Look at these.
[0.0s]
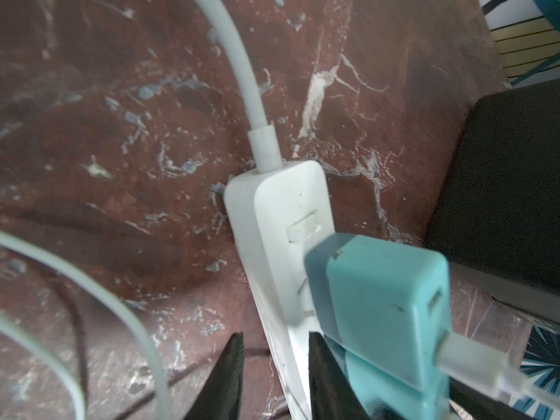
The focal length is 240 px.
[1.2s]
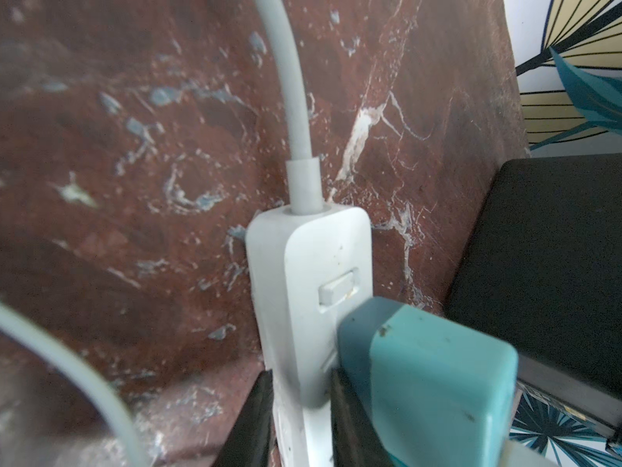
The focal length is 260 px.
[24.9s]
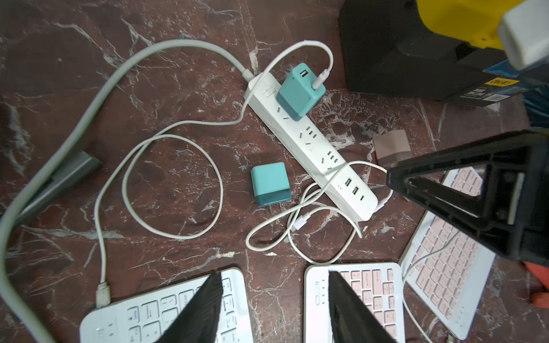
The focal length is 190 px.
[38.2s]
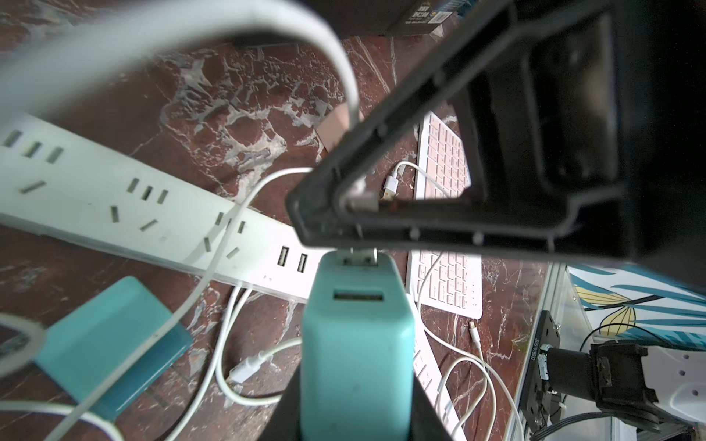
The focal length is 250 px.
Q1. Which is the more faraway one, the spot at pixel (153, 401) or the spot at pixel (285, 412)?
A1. The spot at pixel (153, 401) is deeper.

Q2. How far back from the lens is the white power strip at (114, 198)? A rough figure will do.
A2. Roughly 12 cm from the viewpoint.

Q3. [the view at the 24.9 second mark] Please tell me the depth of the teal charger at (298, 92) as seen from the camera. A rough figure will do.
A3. Roughly 21 cm.

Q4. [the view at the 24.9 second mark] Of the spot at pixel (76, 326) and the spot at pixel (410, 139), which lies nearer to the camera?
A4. The spot at pixel (76, 326) is the nearer one.

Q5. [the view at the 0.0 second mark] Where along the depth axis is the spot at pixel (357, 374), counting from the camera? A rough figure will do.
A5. About 10 cm.

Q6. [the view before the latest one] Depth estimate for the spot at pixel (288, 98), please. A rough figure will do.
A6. It's about 22 cm away.

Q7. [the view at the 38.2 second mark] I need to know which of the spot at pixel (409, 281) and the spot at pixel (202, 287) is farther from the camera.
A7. The spot at pixel (409, 281) is the farther one.

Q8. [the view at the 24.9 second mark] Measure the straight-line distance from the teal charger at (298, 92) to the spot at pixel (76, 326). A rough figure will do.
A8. ~30 cm

